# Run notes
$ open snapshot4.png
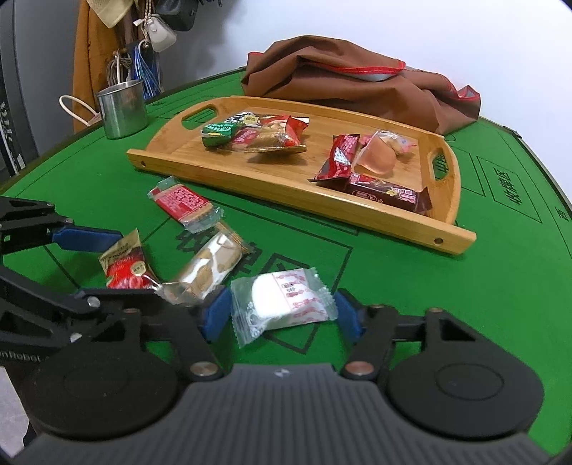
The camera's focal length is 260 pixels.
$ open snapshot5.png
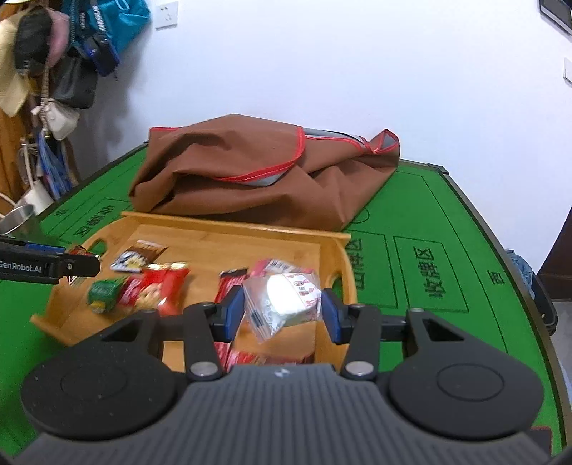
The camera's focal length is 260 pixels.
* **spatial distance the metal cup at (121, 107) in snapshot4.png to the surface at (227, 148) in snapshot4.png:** 239 mm
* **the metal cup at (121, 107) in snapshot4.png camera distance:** 356 mm
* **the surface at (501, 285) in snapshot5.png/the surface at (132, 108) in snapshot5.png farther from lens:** The surface at (132, 108) in snapshot5.png
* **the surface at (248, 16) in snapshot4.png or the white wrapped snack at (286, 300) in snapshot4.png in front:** The white wrapped snack at (286, 300) in snapshot4.png
